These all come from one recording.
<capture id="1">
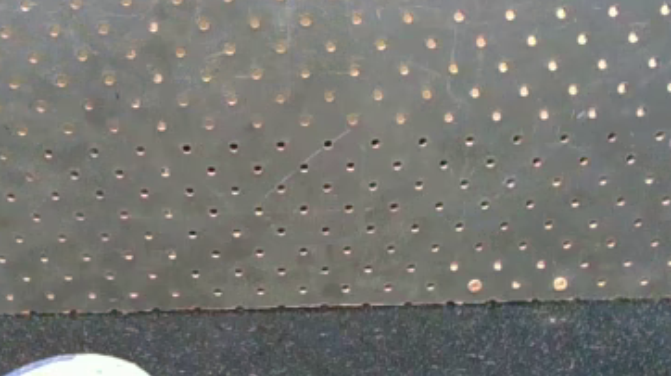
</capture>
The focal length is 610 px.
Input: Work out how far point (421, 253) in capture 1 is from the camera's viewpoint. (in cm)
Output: 36.8 cm or so.
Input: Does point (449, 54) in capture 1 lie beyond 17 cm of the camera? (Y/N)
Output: Y
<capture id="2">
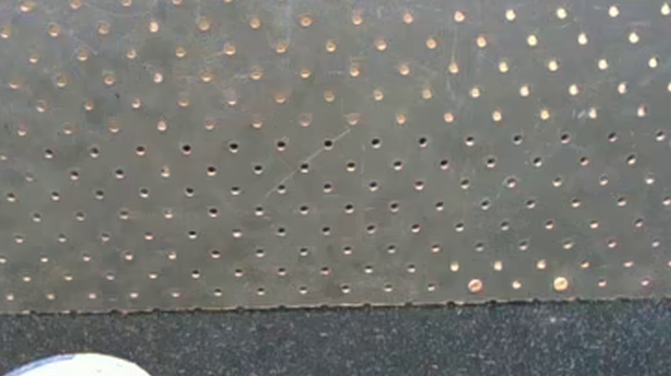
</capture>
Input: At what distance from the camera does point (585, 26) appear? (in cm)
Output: Approximately 33.8 cm.
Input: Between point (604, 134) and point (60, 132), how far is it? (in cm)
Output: That's roughly 29.6 cm.
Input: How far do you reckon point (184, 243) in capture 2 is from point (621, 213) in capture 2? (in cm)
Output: It's about 25.1 cm.
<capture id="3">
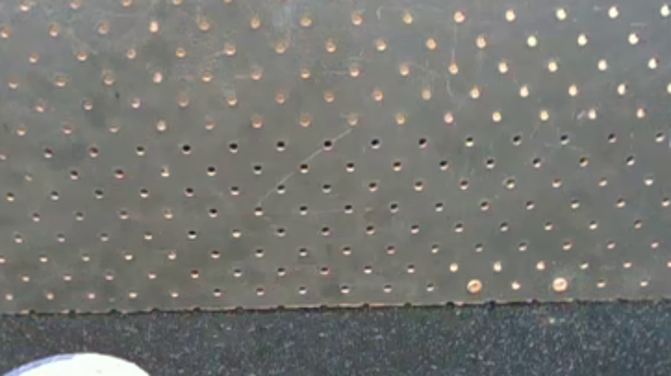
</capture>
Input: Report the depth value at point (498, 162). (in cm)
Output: Depth: 35.6 cm.
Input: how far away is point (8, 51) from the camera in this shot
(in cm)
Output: Around 30.0 cm.
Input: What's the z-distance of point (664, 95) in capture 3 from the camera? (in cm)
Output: It's about 35.6 cm away.
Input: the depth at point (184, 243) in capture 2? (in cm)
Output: I'd estimate 34.7 cm.
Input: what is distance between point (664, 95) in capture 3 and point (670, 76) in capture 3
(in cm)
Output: 1.0 cm or so.
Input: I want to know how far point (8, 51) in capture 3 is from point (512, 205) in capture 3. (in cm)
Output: It's about 28.8 cm.
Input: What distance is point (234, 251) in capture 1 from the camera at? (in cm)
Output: I'd estimate 35.3 cm.
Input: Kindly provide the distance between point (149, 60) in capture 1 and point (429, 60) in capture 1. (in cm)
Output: Somewhere around 14.5 cm.
